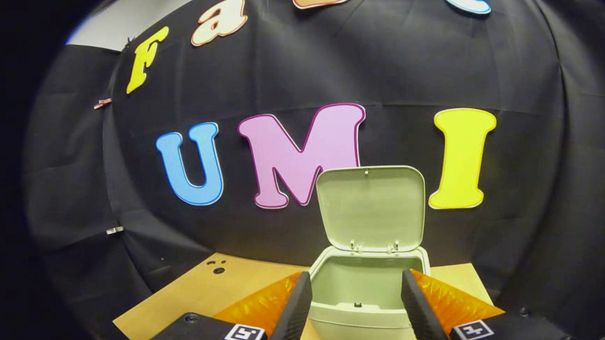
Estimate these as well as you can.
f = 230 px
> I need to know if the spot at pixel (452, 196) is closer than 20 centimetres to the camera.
no
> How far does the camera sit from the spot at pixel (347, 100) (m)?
Estimated at 0.485 metres.
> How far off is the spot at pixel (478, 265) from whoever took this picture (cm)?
The depth is 49.0 centimetres.
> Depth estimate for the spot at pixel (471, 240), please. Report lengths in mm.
About 484 millimetres.
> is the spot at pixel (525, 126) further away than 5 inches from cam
yes
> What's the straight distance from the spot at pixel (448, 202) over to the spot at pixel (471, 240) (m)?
About 0.193 metres apart.
